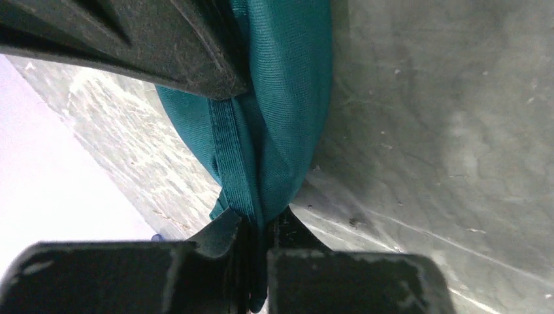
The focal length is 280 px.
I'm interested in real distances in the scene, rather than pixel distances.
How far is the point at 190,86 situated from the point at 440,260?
4.36 inches

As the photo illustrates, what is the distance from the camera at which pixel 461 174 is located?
8.1 cm

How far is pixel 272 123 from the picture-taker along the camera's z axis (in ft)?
0.288

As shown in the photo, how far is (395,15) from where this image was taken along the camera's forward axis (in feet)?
0.215

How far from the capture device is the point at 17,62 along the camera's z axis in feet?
1.143

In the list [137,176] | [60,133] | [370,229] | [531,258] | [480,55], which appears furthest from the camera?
[60,133]

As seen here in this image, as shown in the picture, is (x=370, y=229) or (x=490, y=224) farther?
(x=370, y=229)

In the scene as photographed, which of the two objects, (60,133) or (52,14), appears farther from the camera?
(60,133)

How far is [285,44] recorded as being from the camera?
0.239ft

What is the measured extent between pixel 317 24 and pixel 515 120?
0.170ft

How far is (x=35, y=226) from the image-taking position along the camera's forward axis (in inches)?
15.93

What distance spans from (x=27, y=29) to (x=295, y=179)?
0.276 feet

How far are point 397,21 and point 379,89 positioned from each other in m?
0.019

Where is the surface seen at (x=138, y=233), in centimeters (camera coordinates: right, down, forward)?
(-25.1, 13.6, 50.9)

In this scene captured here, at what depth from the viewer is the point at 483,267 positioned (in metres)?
0.097

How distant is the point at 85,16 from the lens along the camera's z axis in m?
0.066

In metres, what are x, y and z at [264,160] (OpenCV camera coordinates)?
(-0.004, 0.001, 0.099)

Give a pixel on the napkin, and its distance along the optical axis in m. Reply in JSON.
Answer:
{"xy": [281, 118], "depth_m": 0.085}
